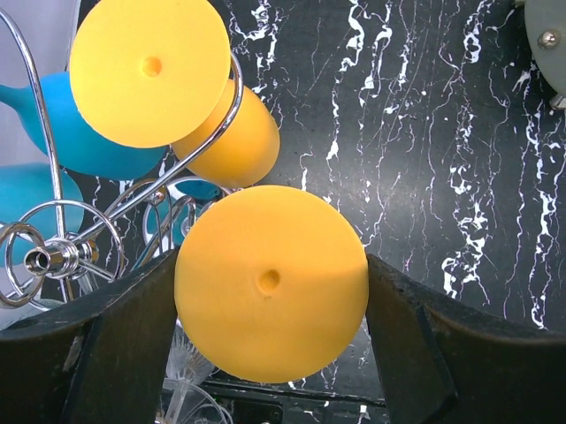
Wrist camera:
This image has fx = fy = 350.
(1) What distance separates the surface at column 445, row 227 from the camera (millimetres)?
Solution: 492 mm
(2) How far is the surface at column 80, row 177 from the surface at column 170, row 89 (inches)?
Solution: 15.9 in
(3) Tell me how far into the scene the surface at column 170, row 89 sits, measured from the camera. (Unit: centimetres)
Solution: 15.1 cm
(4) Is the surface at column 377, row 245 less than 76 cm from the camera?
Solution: Yes
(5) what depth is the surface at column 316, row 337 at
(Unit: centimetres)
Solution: 12.8 cm
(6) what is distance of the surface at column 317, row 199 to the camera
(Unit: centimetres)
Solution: 13.6 cm
